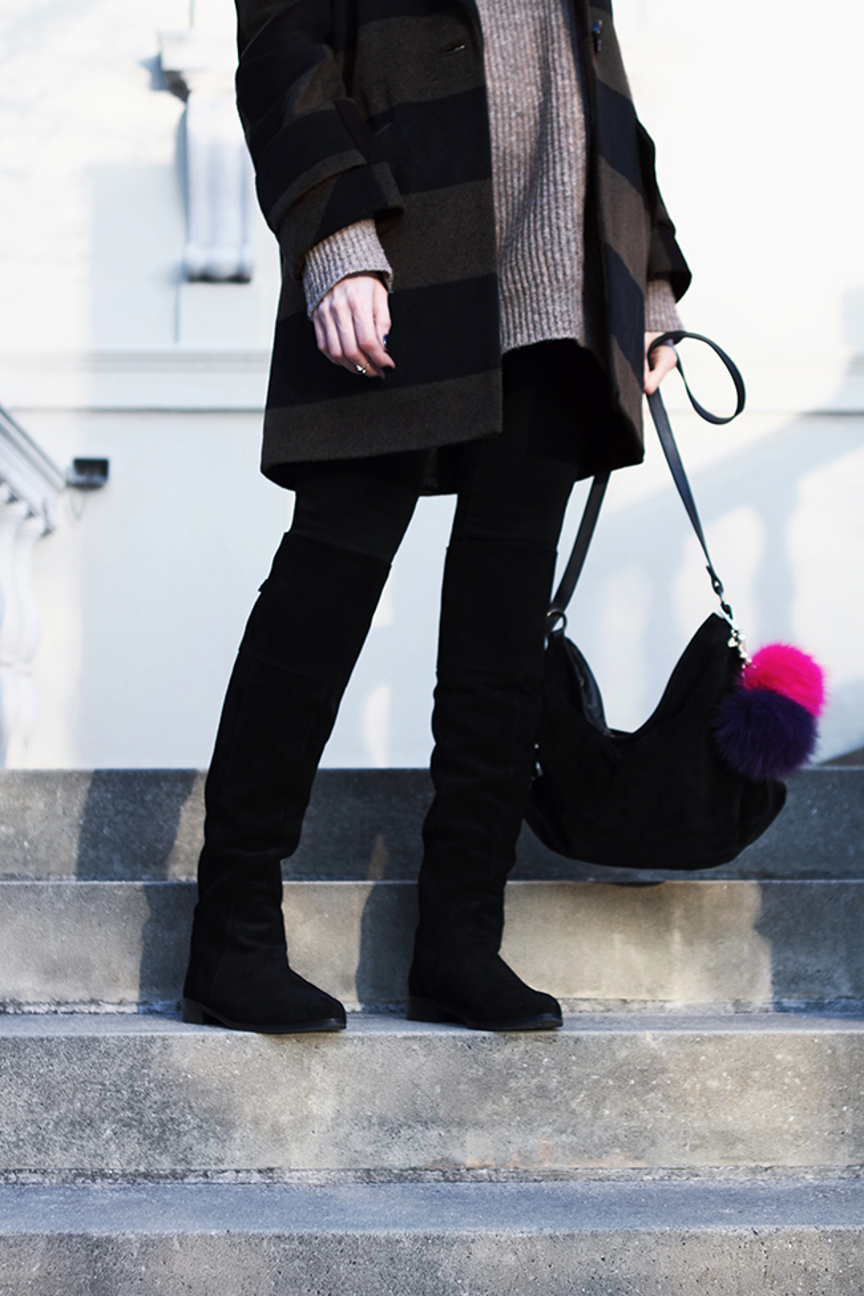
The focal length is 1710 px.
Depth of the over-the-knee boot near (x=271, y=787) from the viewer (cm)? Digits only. 186.2
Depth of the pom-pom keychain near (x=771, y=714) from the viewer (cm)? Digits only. 198.4
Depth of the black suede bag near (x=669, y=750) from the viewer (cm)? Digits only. 203.4
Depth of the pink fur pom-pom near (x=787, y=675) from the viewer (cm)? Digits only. 203.2
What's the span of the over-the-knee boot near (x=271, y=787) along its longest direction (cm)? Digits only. 53.5
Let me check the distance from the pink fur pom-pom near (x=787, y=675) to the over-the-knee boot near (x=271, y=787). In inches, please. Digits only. 24.9
